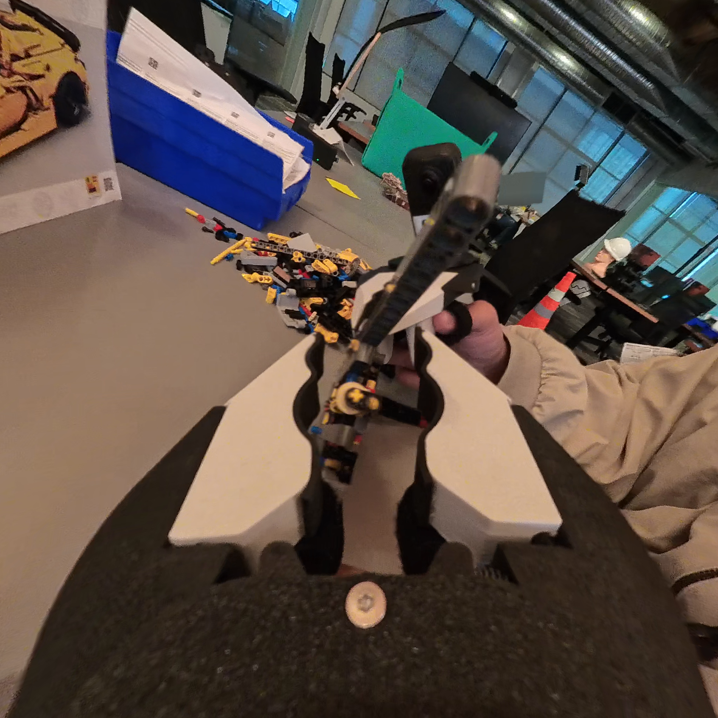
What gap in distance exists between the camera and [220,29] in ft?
13.499

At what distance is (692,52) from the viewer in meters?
3.581

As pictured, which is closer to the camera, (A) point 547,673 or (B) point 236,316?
(A) point 547,673

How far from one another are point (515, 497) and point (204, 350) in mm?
266

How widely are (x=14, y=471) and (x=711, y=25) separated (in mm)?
5816

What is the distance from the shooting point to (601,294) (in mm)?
3168

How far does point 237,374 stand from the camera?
277 mm

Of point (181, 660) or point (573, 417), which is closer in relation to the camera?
point (181, 660)

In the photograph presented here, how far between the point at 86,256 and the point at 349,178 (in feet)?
2.915

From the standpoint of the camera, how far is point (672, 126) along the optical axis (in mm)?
4429

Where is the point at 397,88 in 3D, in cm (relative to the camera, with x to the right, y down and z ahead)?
(13.9, -94.1, 120.7)

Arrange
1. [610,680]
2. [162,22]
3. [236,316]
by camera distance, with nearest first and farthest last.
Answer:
[610,680] < [236,316] < [162,22]

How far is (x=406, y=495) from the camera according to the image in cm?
26.1

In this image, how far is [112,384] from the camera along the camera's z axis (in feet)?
0.737

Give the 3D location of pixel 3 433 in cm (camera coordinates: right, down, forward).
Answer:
(-17.8, 3.8, 18.0)

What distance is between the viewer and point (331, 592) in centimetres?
5.0

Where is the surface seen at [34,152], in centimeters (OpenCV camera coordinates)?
(-25.0, -16.0, 28.0)

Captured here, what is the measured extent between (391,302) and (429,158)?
185 millimetres

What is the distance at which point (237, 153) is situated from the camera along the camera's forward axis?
421 millimetres

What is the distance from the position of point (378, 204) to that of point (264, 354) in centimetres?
79.6

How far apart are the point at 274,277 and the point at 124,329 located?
6.56 inches

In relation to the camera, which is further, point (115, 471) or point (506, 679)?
point (115, 471)

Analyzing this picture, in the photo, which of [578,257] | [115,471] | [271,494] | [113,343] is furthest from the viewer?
[578,257]
